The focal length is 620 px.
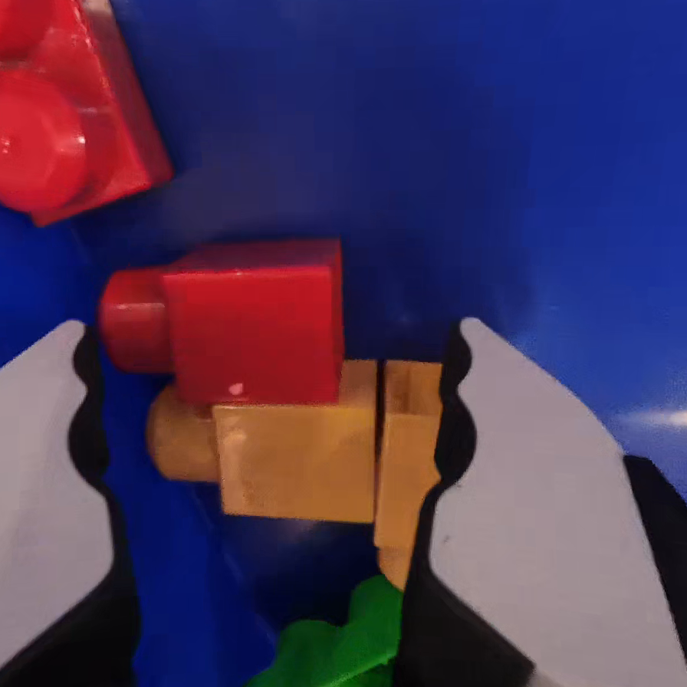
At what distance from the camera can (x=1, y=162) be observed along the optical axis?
0.380 ft

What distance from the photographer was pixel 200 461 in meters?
0.150

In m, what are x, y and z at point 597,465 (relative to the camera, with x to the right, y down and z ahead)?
(0.035, 0.018, 0.090)

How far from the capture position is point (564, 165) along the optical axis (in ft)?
0.498

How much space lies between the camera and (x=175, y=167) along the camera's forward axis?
155 millimetres

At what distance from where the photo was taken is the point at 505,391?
105mm

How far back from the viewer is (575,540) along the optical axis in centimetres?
7.8

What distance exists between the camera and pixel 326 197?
0.156 metres

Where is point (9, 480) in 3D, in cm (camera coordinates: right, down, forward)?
(-4.6, 1.9, 7.9)

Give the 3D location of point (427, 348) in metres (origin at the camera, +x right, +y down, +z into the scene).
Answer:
(0.021, 0.002, 0.169)

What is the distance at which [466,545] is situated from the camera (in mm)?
76

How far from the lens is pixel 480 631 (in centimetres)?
6.6
